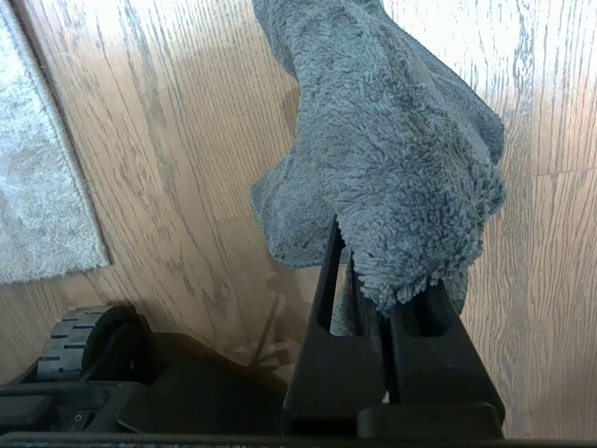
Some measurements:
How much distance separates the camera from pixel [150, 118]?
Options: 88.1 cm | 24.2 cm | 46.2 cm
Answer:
46.2 cm
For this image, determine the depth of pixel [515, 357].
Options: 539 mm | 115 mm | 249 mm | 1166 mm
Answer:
539 mm
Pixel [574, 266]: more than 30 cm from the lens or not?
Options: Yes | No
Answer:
Yes
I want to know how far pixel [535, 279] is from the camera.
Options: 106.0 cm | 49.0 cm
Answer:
49.0 cm
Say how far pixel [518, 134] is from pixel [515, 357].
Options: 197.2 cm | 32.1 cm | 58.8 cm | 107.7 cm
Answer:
32.1 cm
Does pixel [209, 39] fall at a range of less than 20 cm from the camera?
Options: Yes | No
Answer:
No
